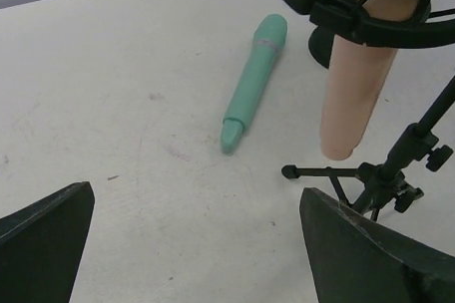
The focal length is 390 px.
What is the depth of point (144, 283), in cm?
37.9
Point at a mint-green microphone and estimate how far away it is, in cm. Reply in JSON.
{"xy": [270, 35], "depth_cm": 53.7}
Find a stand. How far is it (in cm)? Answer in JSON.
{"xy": [330, 5], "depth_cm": 17.1}
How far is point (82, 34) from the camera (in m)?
0.573
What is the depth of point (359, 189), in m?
0.455
